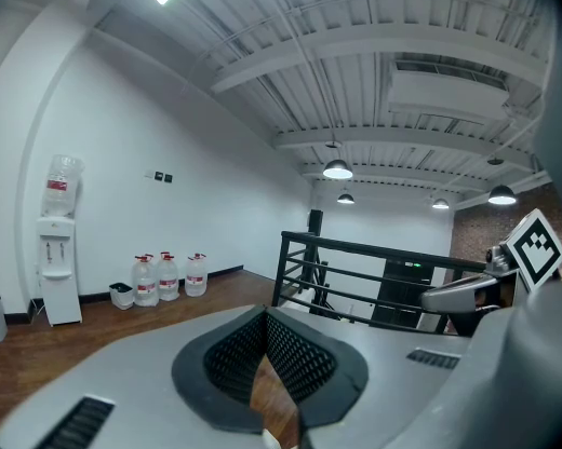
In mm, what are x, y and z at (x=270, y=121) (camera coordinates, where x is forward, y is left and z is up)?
(2780, 167, 1965)

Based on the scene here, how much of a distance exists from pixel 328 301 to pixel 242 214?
4.372 m

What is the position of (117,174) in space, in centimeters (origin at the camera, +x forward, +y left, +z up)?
(104.8, 150.5, 46.3)

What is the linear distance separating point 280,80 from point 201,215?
215.0cm

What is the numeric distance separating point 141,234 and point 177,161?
0.929m

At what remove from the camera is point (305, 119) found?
102.47 inches

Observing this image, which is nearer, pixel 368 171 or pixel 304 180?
pixel 368 171

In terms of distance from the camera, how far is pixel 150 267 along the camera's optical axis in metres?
1.318

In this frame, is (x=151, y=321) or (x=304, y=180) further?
(x=304, y=180)

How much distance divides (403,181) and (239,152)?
4.793 m

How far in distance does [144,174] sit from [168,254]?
898 mm

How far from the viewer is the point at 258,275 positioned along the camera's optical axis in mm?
2802

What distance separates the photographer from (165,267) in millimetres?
1469

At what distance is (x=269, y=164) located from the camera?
3243mm

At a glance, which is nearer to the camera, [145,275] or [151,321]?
[151,321]

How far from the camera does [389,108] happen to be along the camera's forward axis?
1572 mm

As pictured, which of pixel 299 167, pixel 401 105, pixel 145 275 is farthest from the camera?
pixel 299 167

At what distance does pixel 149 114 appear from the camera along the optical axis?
3.832 feet

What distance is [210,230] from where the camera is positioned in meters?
2.212

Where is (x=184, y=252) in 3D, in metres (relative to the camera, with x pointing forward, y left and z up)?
(1.871, 1.234, -0.364)

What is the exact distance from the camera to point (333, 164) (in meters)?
2.420

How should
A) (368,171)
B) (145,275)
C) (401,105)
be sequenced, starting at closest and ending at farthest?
(145,275) < (401,105) < (368,171)

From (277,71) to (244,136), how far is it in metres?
1.137
